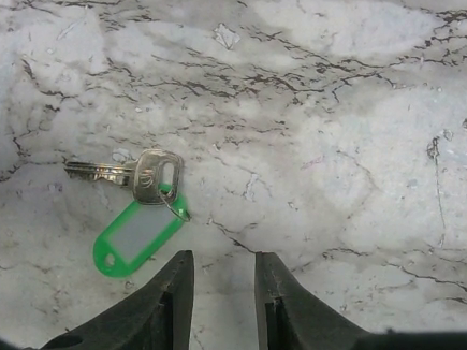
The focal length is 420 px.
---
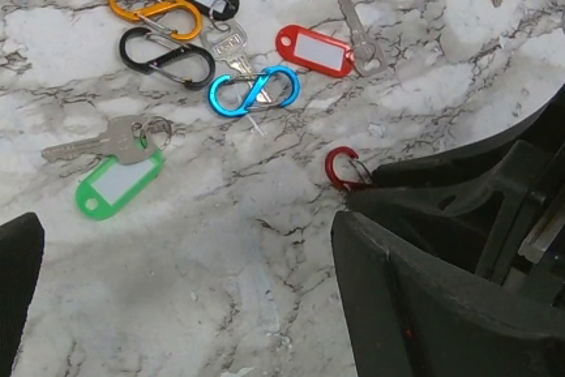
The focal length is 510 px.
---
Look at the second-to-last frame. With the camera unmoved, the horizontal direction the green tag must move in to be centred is right.
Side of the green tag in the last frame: left.
